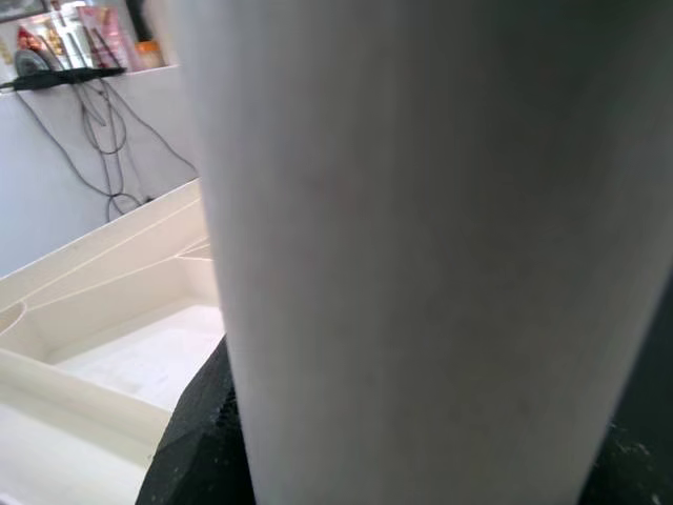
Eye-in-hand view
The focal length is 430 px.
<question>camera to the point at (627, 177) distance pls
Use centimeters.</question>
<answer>4.4cm</answer>
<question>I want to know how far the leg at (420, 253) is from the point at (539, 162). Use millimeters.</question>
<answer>15mm</answer>
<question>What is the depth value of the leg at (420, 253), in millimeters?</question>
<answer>46mm</answer>
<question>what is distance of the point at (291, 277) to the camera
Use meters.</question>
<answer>0.051m</answer>
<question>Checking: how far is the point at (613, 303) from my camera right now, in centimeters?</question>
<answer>5.1cm</answer>
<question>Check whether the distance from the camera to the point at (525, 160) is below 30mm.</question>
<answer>no</answer>
